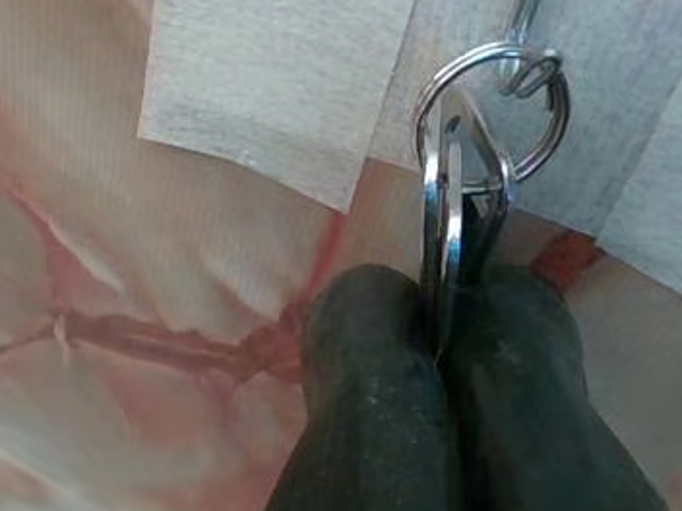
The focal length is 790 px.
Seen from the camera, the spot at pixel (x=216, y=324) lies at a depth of 14 centimeters.
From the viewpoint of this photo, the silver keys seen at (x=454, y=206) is 10 centimeters away.
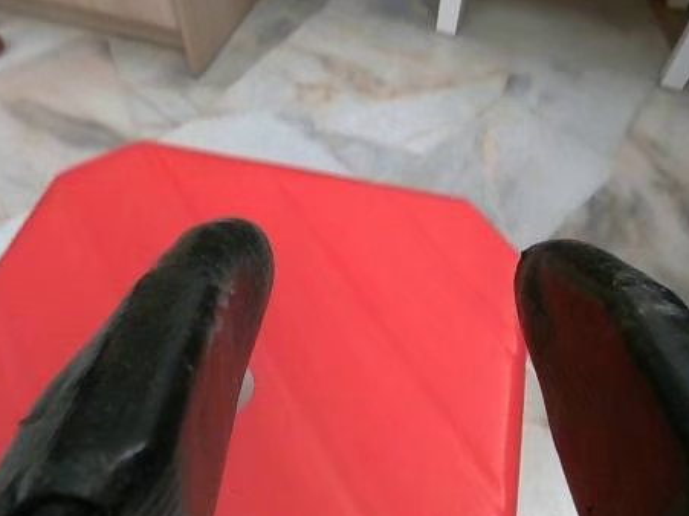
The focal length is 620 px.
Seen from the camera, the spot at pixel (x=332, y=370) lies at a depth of 28 centimeters.
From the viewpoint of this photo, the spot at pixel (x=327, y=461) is 26 centimeters away.
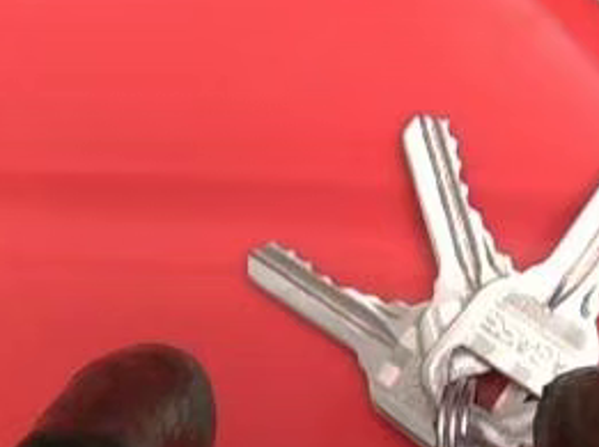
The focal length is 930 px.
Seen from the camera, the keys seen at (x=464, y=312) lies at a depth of 12 centimeters.
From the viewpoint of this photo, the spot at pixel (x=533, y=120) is 13 centimeters away.
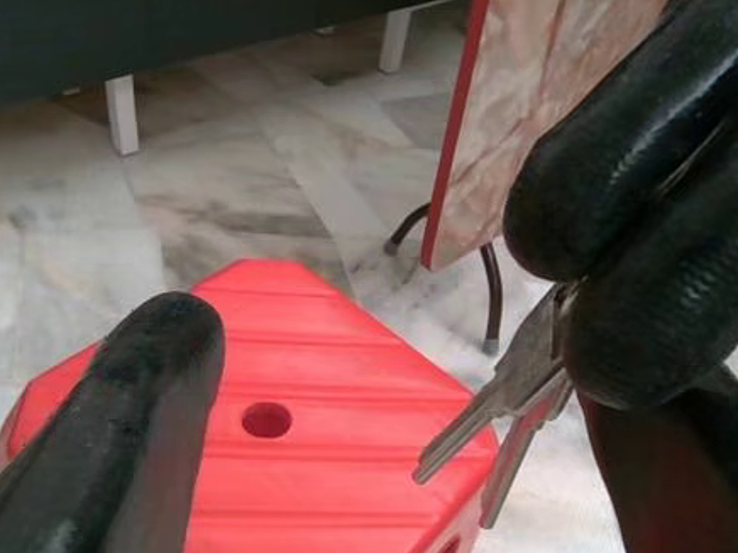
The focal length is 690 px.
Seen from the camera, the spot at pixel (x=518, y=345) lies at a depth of 11 centimeters.
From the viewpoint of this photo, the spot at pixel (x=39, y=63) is 102 centimeters away.
